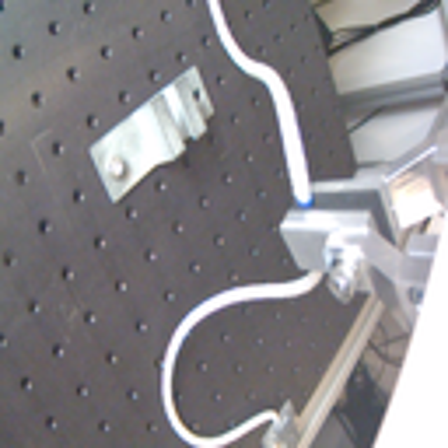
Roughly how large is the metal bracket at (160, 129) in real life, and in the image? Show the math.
Real size: about 8.9 cm
Edge pixels: (102, 176), (206, 93)
Size in the image = sqrt((206 - 102)^2 + (176 - 93)^2) = 133 px
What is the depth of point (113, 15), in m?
0.22
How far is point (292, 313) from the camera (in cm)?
32.2
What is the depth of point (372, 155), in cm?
116.1
